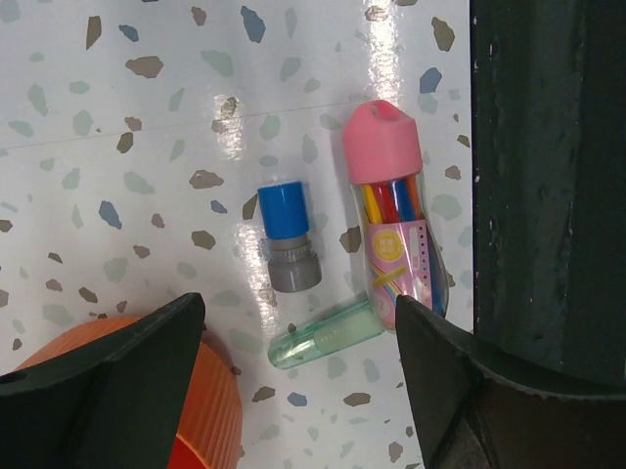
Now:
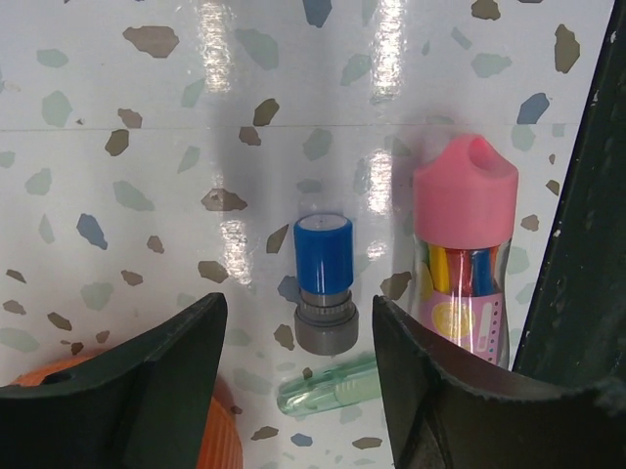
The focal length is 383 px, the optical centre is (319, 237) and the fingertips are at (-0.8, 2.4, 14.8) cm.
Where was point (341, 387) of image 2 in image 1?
[321, 335]
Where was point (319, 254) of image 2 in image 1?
[278, 207]
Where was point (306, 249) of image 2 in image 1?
[267, 203]
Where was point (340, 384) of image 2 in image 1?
[319, 332]
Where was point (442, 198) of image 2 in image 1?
[358, 144]
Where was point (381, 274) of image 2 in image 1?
[338, 228]
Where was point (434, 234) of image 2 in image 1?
[359, 175]
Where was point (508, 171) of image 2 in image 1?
[404, 118]
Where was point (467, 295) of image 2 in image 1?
[393, 221]
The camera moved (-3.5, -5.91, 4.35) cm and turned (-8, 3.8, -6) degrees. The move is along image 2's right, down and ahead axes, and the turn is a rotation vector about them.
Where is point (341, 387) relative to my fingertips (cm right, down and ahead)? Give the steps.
Match in image 1: (321, 335)
Lens distortion: small
Corrected for the turn = (321, 335) rotated by (8, -3.8, 6) degrees = (289, 278)
Parallax in y = 278 - 387 = -109 px
Pixels from centre = 278 - 237 = 41 px
Depth = (focal length * move down - pixels from centre * move ahead) / parallax = (383 * (-5.91) - 41 * 4.35) / (-109) = (-2263.53 - 178.35) / (-109) = -2441.88 / (-109) = 22.4 cm
Right of the camera = (x - centre x) * depth / focal length = (341 - 319) * 22.4 / 383 = 1.3 cm
Down from the camera = (y - centre y) * depth / focal length = (387 - 237) * 22.4 / 383 = 8.8 cm
From the fingertips = (right, down, depth) - fingertips = (1.3, 8.8, 22.4) - (-0.8, 2.4, 14.8) = (2.1, 6.4, 7.6) cm
Is that point where the fingertips would close? no
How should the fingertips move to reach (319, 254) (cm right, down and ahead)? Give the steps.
Match in image 1: (278, 207)
Lens distortion: small
Corrected for the turn = (278, 207) rotated by (8, -3.8, 6) degrees = (257, 146)
Parallax in y = 146 - 254 = -108 px
Pixels from centre = 146 - 237 = -91 px
Depth = (focal length * move down - pixels from centre * move ahead) / parallax = (383 * (-5.91) - (-91) * 4.35) / (-108) = (-2263.53 - (-395.85)) / (-108) = -1867.68 / (-108) = 17.3 cm
Right of the camera = (x - centre x) * depth / focal length = (319 - 319) * 17.3 / 383 = 0.0 cm
Down from the camera = (y - centre y) * depth / focal length = (254 - 237) * 17.3 / 383 = 0.8 cm
From the fingertips = (right, down, depth) - fingertips = (0.0, 0.8, 17.3) - (-0.8, 2.4, 14.8) = (0.8, -1.6, 2.5) cm
Is that point where the fingertips would close? no
